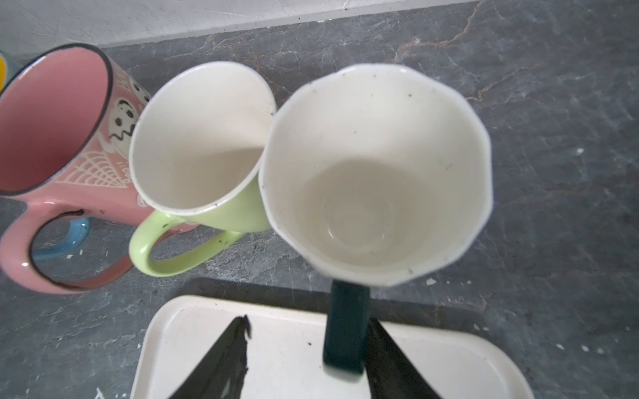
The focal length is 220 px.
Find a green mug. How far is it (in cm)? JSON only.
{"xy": [203, 128], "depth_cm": 14.7}
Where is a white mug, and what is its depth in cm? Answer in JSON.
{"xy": [367, 115], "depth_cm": 10.0}
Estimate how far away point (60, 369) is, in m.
0.205
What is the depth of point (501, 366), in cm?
14.1
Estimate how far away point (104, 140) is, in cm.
11.2
